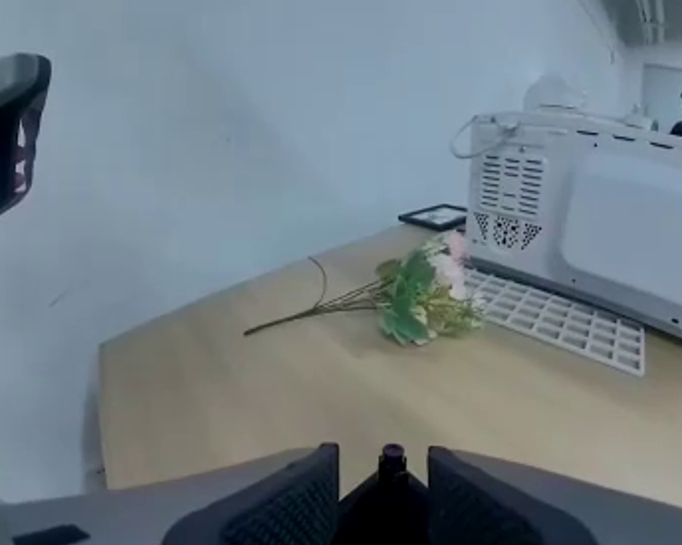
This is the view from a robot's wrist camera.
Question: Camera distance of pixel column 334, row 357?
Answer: 35.2 cm

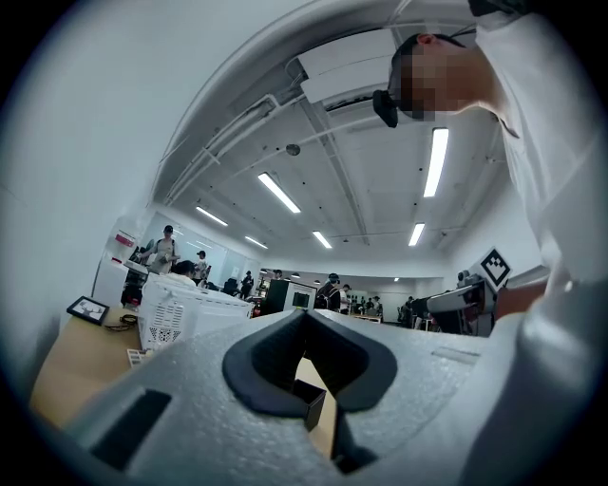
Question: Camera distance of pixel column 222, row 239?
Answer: 538.7 cm

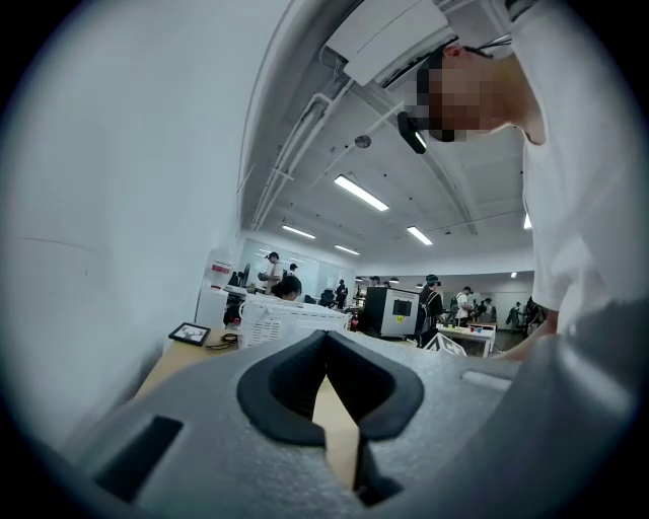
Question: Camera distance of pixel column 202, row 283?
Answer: 137.3 cm

